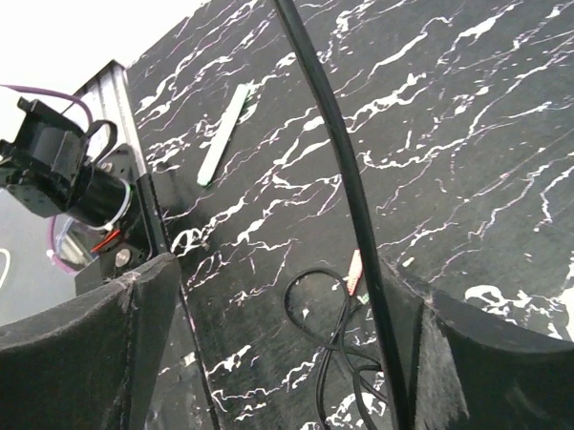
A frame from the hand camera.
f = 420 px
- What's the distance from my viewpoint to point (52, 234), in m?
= 0.53
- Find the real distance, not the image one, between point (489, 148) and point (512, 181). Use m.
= 0.03
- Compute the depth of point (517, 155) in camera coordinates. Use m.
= 0.28
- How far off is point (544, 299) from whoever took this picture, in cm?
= 24
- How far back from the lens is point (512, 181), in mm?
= 277
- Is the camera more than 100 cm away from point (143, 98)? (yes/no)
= No.
